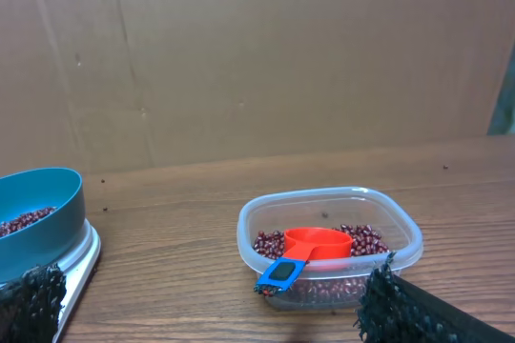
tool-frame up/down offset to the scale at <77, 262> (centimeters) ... 17.3 down
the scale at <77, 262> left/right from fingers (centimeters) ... 16.1 to the left
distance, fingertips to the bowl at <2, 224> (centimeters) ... 41.3
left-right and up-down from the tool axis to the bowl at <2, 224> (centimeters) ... 28.0 to the left, 15.8 down
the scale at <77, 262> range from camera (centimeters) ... 35.4
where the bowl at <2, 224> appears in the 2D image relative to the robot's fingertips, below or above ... above
